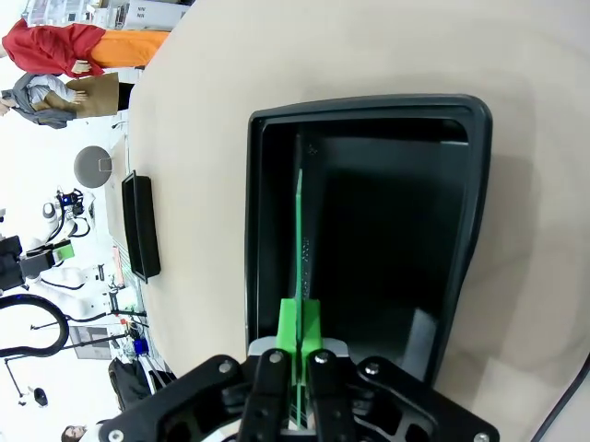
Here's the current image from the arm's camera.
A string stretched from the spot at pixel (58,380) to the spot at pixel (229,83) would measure 315 centimetres.
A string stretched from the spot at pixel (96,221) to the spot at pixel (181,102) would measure 250 centimetres.
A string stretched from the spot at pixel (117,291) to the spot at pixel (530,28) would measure 183 centimetres.
